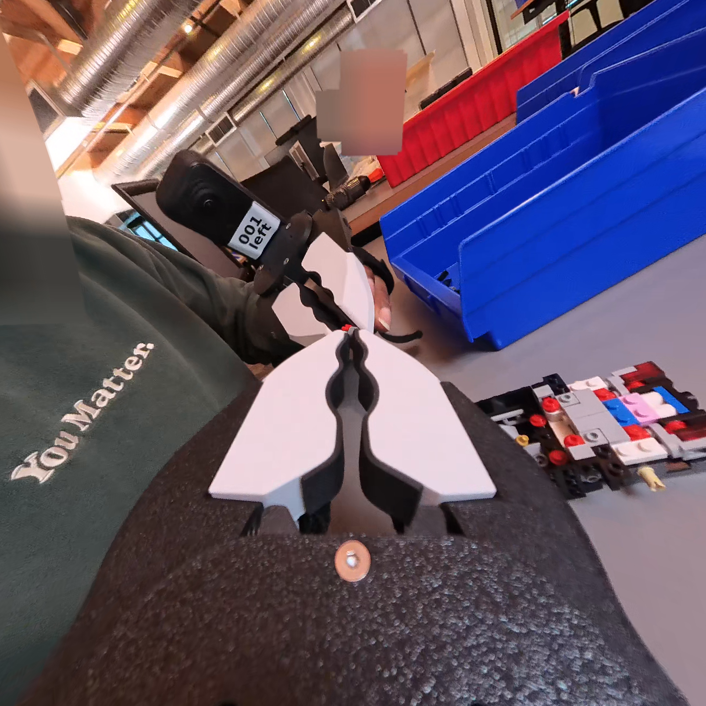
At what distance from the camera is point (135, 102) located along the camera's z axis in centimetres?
434.8

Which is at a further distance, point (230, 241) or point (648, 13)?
point (648, 13)

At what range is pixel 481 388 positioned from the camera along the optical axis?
8.71 inches

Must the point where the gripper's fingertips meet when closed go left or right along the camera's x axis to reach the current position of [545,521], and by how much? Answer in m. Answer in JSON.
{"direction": "right", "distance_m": 0.038}

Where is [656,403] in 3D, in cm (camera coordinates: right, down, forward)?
(14.1, 2.3, 13.7)

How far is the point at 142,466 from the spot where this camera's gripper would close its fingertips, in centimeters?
17.5

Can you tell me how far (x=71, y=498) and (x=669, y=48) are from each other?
56.7 cm

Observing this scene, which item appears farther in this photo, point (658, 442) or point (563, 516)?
point (658, 442)

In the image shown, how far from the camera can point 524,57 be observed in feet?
1.911

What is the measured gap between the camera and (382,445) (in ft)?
0.244

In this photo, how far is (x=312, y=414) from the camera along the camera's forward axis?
0.273 ft

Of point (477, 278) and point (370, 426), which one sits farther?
point (477, 278)

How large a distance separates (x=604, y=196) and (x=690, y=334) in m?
0.095

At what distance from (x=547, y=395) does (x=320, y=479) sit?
5.75 inches

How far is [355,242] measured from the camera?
0.754m

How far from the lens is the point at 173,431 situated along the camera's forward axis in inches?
8.91

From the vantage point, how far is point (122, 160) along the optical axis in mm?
4761

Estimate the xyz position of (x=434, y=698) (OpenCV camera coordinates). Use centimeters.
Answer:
(1.0, 4.3, 3.7)

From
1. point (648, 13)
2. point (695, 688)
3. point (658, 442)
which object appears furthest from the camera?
point (648, 13)

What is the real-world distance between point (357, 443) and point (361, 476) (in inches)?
6.75

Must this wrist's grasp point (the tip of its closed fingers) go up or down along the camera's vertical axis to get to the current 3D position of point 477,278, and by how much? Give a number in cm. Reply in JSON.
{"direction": "up", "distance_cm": 4.1}

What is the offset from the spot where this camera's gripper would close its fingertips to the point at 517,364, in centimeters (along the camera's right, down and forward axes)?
(12.3, 1.7, 7.6)

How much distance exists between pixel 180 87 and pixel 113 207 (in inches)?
83.16

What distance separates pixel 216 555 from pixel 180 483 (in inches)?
0.88

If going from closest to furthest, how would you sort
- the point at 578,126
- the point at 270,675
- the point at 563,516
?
1. the point at 270,675
2. the point at 563,516
3. the point at 578,126

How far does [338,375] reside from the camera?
10.0cm

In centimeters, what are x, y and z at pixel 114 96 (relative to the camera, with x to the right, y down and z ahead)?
(-250.3, -268.9, 310.9)
